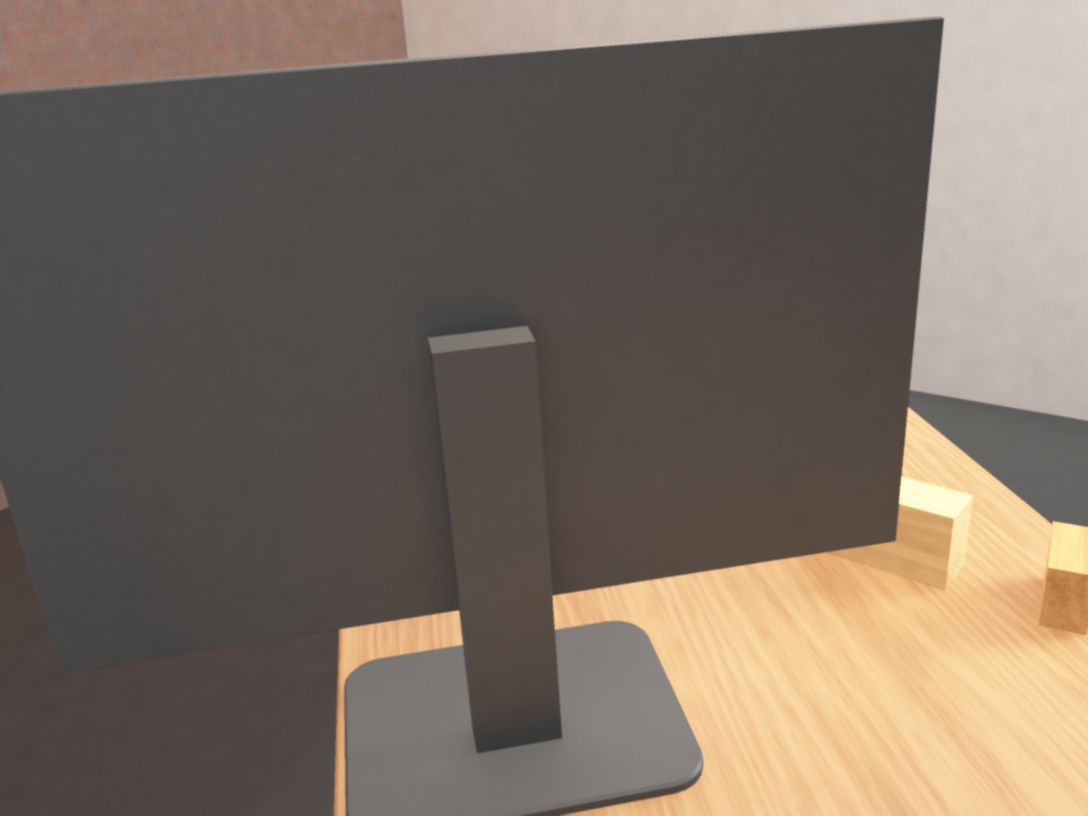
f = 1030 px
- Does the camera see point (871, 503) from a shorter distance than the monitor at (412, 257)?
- No.
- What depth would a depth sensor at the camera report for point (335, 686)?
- About 2116 millimeters.
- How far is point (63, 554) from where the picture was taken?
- About 573 millimeters.
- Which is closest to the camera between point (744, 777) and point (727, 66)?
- Point (727, 66).
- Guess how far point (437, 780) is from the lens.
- About 630 millimeters.
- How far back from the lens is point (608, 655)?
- About 729 millimeters.
